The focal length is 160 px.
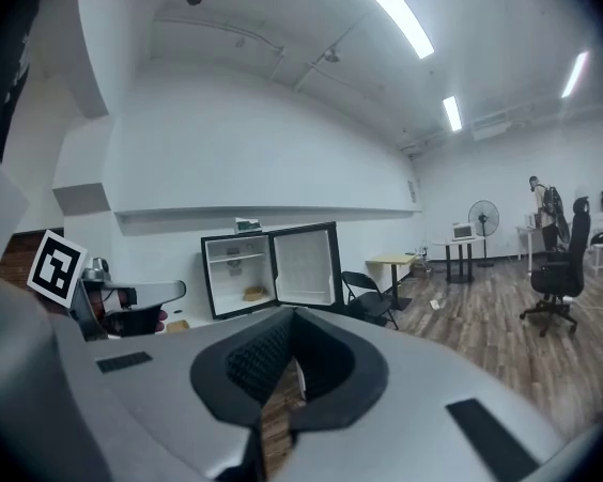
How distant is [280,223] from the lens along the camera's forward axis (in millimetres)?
1507

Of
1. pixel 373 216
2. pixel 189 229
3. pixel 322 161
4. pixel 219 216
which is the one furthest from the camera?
pixel 373 216

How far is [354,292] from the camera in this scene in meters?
1.884

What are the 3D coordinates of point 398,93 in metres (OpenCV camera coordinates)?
(1.536, -2.278, 1.726)

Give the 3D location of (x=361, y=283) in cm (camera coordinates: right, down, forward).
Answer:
(58.0, 41.5, 148.6)

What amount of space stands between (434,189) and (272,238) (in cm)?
443.8

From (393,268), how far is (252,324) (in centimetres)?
257.9

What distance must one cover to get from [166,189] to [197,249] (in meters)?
0.489

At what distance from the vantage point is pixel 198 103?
3.116 ft

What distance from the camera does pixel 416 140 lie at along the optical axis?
2885mm

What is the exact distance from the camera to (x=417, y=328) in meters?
1.503

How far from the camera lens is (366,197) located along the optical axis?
2154mm

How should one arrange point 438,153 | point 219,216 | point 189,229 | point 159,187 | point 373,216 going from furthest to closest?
point 438,153, point 373,216, point 219,216, point 189,229, point 159,187

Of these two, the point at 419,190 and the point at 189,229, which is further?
the point at 419,190

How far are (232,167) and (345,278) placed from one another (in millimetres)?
1459

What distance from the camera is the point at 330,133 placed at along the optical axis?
6.046ft

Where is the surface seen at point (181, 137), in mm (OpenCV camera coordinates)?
(-906, -770, 900)

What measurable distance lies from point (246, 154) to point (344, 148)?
1419 millimetres

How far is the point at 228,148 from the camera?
1.116 meters

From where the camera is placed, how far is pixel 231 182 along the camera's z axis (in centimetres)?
112.7

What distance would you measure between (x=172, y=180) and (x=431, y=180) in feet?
16.380

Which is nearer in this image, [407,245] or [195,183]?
[195,183]

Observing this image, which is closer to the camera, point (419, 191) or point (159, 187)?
point (159, 187)
